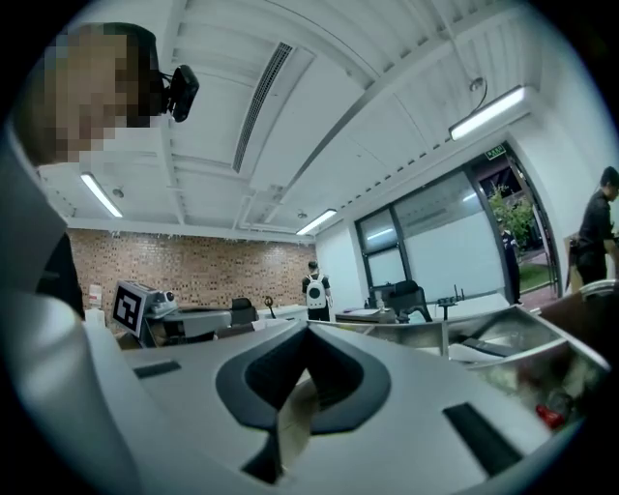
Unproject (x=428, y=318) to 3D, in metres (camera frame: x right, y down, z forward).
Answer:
(1.498, 0.906, 1.427)

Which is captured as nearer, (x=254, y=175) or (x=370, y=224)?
(x=254, y=175)

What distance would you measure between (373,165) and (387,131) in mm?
693

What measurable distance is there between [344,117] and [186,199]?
2954mm

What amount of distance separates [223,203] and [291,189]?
58.07 inches

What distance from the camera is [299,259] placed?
4145 mm

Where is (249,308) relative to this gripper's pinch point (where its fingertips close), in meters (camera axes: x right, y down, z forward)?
(-1.013, 1.001, 2.155)

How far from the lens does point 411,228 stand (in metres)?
2.576

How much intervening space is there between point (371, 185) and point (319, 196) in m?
1.117

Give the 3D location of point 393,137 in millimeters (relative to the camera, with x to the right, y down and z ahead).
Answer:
(1215, -1584, 1669)

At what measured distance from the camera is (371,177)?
2517 millimetres

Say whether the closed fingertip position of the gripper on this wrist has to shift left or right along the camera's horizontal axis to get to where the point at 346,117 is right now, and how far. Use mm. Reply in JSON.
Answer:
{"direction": "right", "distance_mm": 412}

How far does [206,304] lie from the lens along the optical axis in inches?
102.40

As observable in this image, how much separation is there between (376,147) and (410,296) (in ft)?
7.190

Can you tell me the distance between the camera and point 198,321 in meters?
0.173

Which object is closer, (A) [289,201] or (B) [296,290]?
(A) [289,201]

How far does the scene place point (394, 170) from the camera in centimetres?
236.0

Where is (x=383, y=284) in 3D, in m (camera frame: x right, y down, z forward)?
(1.627, 0.842, 2.973)

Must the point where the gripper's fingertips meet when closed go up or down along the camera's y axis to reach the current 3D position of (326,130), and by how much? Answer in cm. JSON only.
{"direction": "up", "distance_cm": 120.0}

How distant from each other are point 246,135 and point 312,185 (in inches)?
59.89

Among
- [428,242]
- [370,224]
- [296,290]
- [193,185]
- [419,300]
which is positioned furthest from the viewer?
[296,290]

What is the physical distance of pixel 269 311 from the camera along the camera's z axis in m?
3.023

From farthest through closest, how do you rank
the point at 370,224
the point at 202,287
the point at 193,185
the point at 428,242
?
the point at 370,224, the point at 202,287, the point at 428,242, the point at 193,185

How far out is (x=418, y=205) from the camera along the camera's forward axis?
8.072 feet

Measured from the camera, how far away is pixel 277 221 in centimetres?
371.2

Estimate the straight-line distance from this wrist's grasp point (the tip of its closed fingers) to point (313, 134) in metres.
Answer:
1.637

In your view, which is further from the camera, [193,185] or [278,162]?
[193,185]
